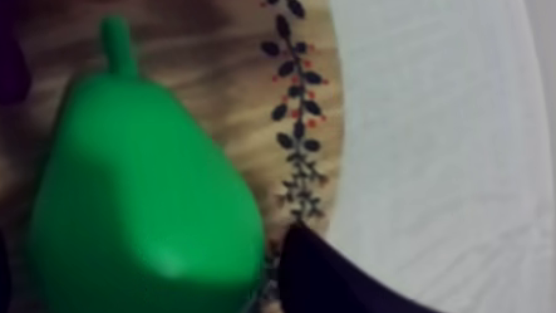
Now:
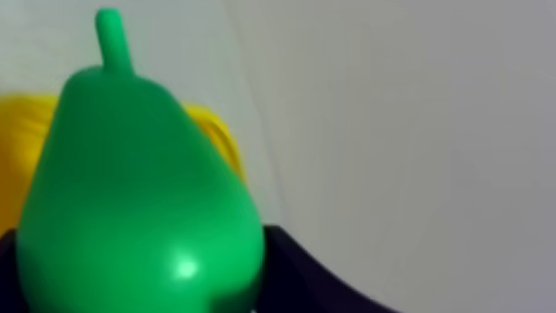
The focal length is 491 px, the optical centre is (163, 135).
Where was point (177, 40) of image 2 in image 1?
[508, 302]
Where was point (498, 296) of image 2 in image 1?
out of view
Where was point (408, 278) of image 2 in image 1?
out of view
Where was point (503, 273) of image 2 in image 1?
out of view
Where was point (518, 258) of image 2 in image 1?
out of view
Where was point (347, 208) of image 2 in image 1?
out of view
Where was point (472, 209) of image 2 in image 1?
out of view
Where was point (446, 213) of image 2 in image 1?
out of view
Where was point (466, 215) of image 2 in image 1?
out of view
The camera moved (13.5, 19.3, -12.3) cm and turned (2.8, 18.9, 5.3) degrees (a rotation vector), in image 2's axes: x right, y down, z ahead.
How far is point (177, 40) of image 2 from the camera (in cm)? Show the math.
Match in image 1: (508, 302)
Lens distortion: too large to triangulate
Estimated depth ≈ 43.4 cm
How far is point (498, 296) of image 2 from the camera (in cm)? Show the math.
Match in image 1: out of view, so can't triangulate
Estimated depth ≈ 38.1 cm
